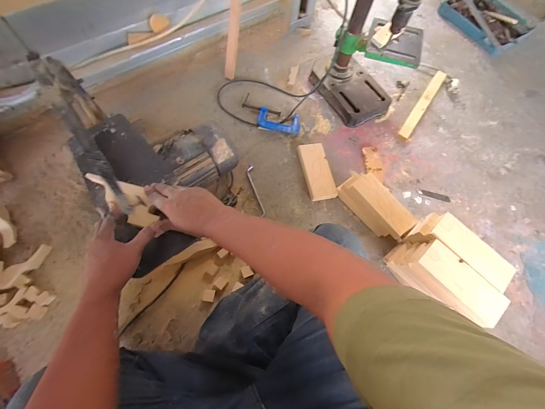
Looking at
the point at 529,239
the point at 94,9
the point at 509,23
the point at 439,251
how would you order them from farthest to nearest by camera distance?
the point at 509,23
the point at 529,239
the point at 94,9
the point at 439,251

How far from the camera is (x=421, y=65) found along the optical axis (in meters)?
0.969

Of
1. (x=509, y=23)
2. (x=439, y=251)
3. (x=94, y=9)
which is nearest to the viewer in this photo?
(x=439, y=251)

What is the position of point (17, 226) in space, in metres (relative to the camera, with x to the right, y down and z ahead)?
(-0.641, 0.056, 0.643)

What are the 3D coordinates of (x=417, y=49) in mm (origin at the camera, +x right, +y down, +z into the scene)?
(417, -447, 738)

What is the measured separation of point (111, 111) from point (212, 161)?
384 mm

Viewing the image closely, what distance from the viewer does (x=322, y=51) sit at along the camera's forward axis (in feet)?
3.178

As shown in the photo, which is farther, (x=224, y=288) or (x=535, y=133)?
(x=535, y=133)

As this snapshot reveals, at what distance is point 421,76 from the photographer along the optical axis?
960 mm

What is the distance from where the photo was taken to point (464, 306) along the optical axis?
0.516m

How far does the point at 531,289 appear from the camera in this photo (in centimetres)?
68.9

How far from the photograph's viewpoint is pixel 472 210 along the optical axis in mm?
770

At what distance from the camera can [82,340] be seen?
315 mm

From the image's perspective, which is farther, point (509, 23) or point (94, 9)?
point (509, 23)

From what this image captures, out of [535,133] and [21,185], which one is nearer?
[21,185]

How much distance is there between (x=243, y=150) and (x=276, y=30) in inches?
21.15

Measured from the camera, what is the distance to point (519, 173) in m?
0.829

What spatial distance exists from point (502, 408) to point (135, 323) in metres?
0.663

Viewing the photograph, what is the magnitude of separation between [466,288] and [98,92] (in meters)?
1.028

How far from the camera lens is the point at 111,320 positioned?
13.86 inches

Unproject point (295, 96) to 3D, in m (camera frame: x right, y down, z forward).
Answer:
(0.078, -0.360, 0.852)

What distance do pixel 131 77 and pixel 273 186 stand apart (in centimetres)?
54.3

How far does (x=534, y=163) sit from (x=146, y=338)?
1.261m
